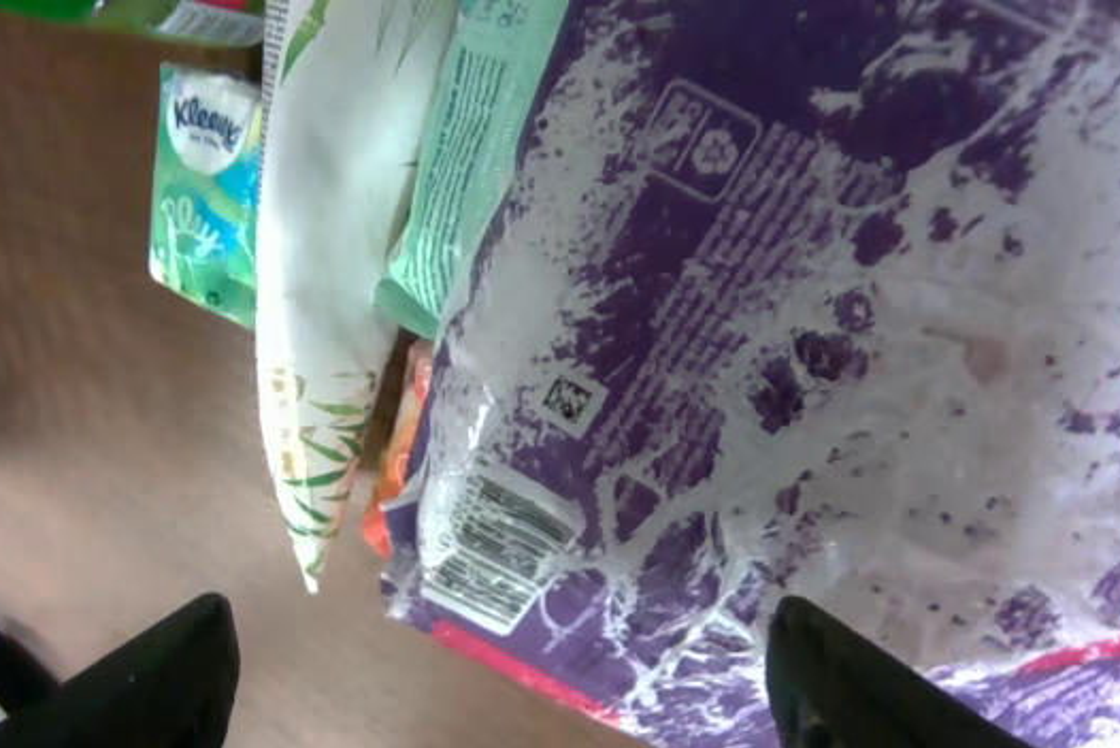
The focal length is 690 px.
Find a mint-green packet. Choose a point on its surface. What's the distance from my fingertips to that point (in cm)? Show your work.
Where the fingertips would meet: pixel (492, 635), depth ≈ 9.5 cm
Mint-green packet: pixel (209, 128), depth ≈ 20.5 cm
Forward = object depth − fingertip depth = 20.5 − 9.5 = 11.0 cm
Right of the fingertips ≈ -8.5 cm
Down from the fingertips ≈ -11.0 cm
Distance = √(forward² + right² + down²) = √(11.0² + (-8.5)² + (-11.0)²) = 17.7 cm
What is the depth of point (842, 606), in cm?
9.9
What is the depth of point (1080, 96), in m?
0.075
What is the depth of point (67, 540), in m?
0.406
